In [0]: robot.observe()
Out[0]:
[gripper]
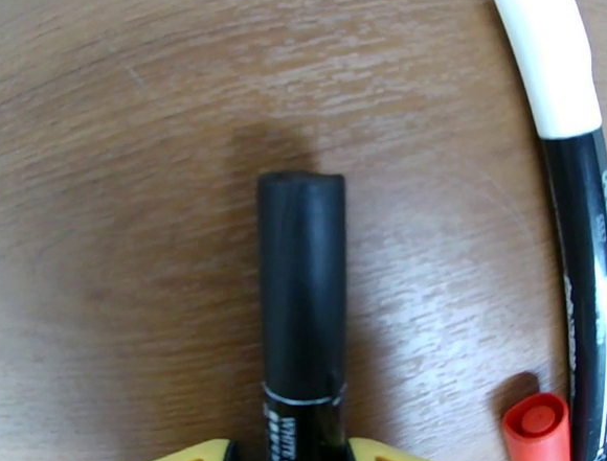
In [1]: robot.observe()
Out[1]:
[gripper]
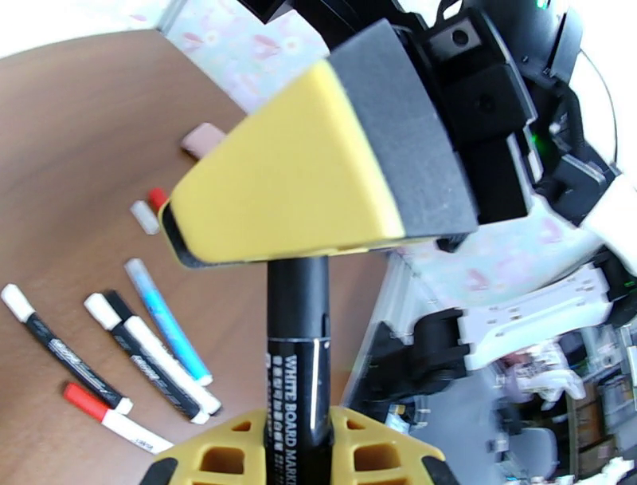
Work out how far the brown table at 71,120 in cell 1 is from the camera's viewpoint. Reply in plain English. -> The brown table at 71,120 in cell 1 sits 31.7 cm from the camera.
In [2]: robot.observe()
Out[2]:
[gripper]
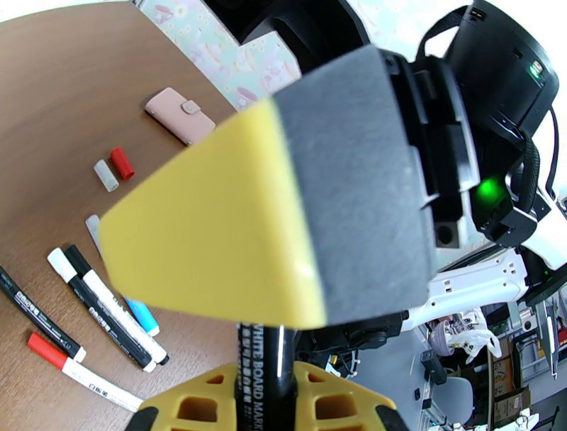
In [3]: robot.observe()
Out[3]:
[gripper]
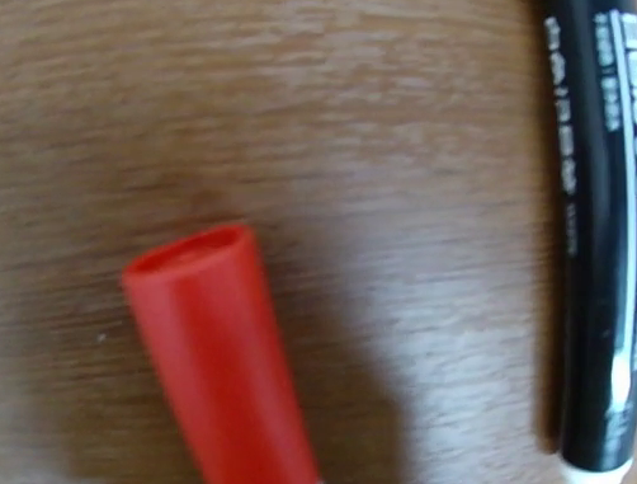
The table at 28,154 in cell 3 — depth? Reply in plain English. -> The distance from the camera to the table at 28,154 in cell 3 is 6.4 cm.
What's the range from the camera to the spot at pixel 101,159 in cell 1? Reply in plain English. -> The depth of the spot at pixel 101,159 in cell 1 is 32.7 cm.
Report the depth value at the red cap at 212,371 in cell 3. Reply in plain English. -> Looking through the camera, the red cap at 212,371 in cell 3 is about 5.7 cm away.
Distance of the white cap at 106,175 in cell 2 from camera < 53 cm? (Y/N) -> Y
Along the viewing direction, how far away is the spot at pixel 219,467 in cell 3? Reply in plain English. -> The z-distance from the camera to the spot at pixel 219,467 in cell 3 is 6.1 cm.
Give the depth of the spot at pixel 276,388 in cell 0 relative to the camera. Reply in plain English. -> The spot at pixel 276,388 in cell 0 lies at roughly 7.3 cm from the camera.
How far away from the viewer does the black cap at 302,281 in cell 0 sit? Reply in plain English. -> The black cap at 302,281 in cell 0 appears at a camera distance of 6.8 cm.
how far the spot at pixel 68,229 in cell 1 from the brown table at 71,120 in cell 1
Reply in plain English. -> The spot at pixel 68,229 in cell 1 and the brown table at 71,120 in cell 1 are 16.5 cm apart.
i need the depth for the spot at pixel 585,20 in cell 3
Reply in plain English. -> From the lens, the spot at pixel 585,20 in cell 3 is about 6.2 cm away.
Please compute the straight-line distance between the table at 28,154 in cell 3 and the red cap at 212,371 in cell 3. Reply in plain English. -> The Euclidean distance from the table at 28,154 in cell 3 to the red cap at 212,371 in cell 3 measures 3.9 cm.
